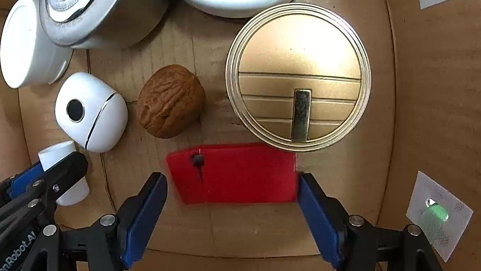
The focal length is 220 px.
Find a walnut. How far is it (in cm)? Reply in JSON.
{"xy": [171, 101], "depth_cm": 10.4}
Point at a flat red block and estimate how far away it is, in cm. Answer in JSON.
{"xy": [233, 174], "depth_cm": 11.5}
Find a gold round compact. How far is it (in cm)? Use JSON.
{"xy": [298, 76], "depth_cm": 8.4}
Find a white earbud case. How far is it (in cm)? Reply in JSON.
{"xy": [91, 112], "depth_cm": 11.2}
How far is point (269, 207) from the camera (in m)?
0.13
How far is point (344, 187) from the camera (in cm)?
12.0
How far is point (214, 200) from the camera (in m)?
0.12
